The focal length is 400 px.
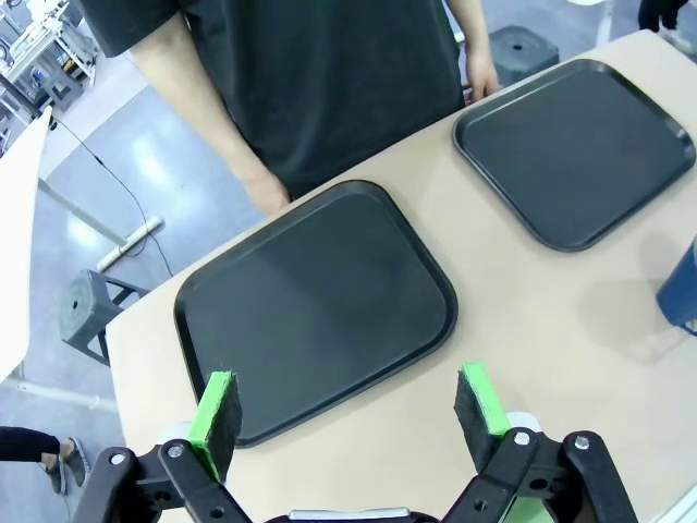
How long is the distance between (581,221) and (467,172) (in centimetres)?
16.5

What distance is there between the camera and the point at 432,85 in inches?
20.62

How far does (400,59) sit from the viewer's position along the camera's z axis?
0.47 m

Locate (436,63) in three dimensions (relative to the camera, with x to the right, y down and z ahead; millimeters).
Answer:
(126, -290, 499)

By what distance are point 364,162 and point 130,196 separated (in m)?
2.06

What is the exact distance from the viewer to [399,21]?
424 millimetres

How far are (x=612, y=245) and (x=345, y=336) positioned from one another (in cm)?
34.8

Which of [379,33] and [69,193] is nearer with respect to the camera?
[379,33]

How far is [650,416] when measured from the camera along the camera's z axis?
0.32m

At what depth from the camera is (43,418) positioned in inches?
62.65

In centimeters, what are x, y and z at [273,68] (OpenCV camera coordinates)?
(-9.1, -24.7, 43.9)

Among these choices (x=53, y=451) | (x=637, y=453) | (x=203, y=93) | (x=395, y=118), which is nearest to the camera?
(x=637, y=453)

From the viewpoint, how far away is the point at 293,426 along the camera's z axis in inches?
16.31

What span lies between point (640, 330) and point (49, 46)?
4945mm

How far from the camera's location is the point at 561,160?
18.50 inches

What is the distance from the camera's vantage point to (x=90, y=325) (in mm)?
1260

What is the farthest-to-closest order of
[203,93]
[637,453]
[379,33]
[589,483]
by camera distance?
[203,93] > [379,33] > [637,453] > [589,483]

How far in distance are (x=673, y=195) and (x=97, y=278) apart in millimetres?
1756

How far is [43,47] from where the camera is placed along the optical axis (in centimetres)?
266.7

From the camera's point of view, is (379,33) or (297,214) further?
(297,214)

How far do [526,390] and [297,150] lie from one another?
0.45 meters

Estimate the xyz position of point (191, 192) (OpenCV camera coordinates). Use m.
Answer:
(-0.816, -0.397, 1.924)

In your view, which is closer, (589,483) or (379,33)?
(589,483)
